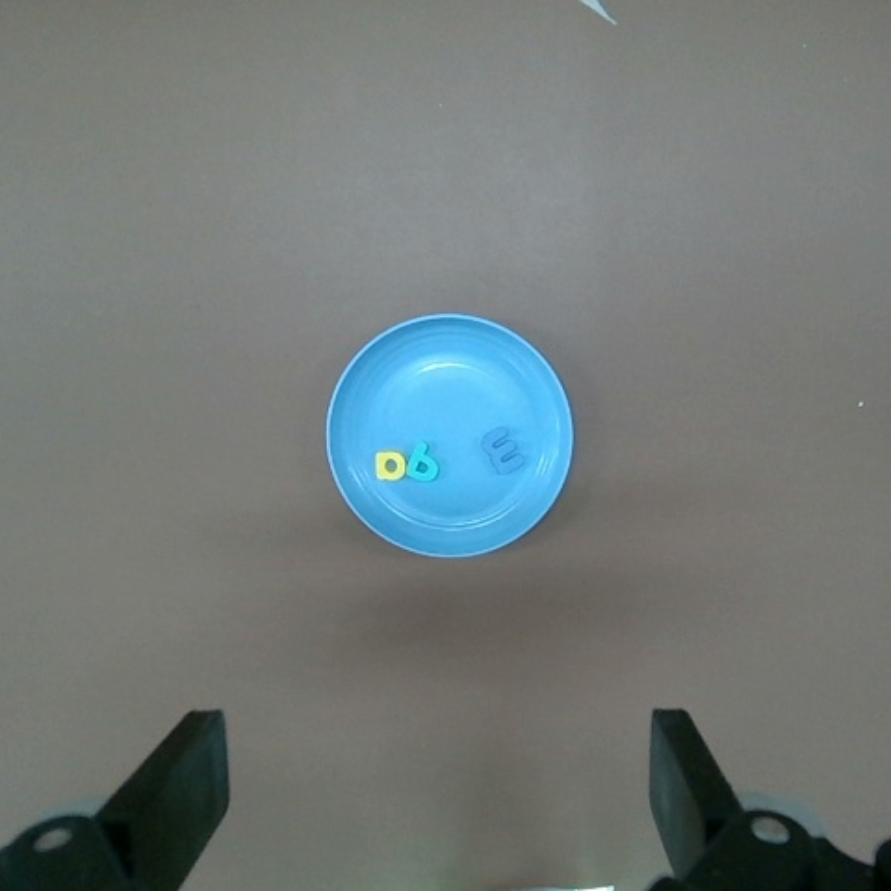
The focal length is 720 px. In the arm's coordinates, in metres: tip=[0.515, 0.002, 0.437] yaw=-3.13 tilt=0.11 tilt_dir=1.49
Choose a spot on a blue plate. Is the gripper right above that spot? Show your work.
Blue plate: pixel (450, 416)
Where the gripper would land: (478, 425)
Gap right in the picture ~ -0.023 m
Gap up in the picture ~ 0.008 m
Picture right, in the arm's axes = (cos(yaw), sin(yaw)) = (cos(-3.13), sin(-3.13)) = (-1.000, -0.012)
Picture up, in the arm's axes = (-sin(yaw), cos(yaw)) = (0.012, -1.000)
Move = gap right * picture right + gap up * picture up = -0.023 * (-1.000, -0.012) + 0.008 * (0.012, -1.000) = (0.023, -0.008) m
Goal = tip + move = (0.515, 0.002) + (0.023, -0.008) = (0.538, -0.006) m
Distance to move = sqrt(0.023**2 + (-0.008)**2) = 0.024 m
Lined up (within 0.02 m)? 0.024 >= 0.02, so no
